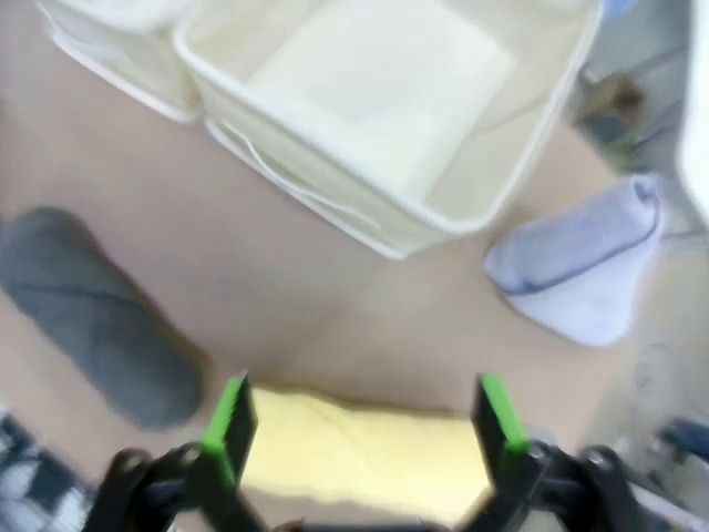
Along the camera's viewing axis, the point at <637, 382> is 1462 mm out.
Out of the point at <298, 130> and the point at <535, 17>, the one further from the camera is the point at <535, 17>.
The point at <168, 292> is at a depth of 314 mm.
